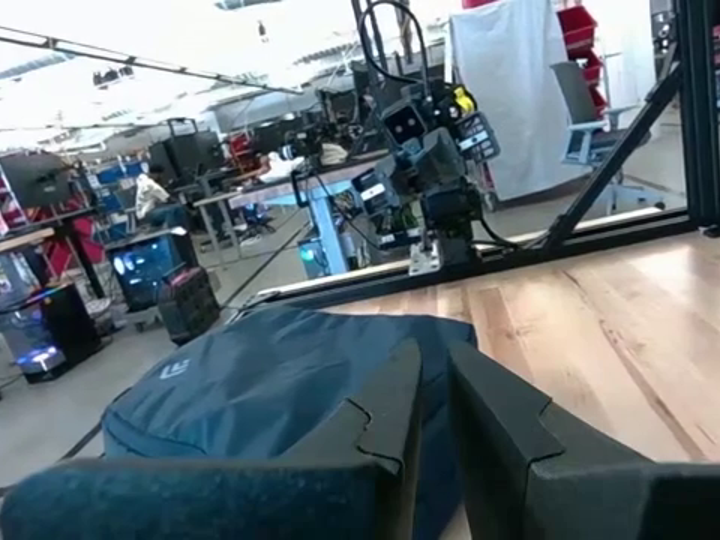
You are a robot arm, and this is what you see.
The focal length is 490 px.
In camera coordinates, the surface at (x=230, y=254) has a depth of 15.4 feet.
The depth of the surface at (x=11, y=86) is 14.5 feet.
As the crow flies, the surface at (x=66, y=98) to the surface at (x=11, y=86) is 1.5 feet.
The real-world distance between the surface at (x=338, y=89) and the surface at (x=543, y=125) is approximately 7.2 feet.
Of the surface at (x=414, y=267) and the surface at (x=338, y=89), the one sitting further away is the surface at (x=338, y=89).
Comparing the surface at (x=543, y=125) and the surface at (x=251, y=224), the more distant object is the surface at (x=251, y=224).
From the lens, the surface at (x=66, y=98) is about 15.8 feet away.
